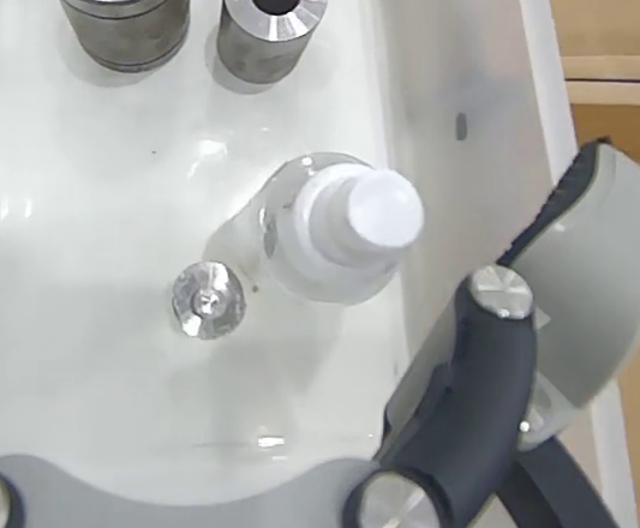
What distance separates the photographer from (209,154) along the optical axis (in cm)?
23.9

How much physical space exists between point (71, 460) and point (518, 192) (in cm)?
18.9

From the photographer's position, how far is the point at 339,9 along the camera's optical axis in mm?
250

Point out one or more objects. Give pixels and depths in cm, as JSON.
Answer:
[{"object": "small stud", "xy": [209, 298], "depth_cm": 19.0}, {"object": "steel bushing", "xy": [271, 12], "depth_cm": 19.9}]

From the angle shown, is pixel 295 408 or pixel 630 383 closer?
pixel 295 408

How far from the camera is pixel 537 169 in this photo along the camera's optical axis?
167 mm

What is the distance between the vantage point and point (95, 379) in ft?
0.756

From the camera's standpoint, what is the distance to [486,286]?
0.306 feet

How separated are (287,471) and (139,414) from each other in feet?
0.202

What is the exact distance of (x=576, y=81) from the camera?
19.5cm

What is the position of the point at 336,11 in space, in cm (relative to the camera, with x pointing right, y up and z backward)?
(0.9, 11.3, -25.0)

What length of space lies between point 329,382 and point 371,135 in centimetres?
10.4

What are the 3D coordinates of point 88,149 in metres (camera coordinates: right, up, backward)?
(-0.098, 0.046, -0.228)

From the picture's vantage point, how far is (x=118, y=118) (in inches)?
9.07

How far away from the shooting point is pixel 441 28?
0.210 meters

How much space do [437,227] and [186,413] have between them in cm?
12.1

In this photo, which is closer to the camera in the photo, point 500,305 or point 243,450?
point 500,305

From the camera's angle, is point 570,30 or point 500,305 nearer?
point 500,305
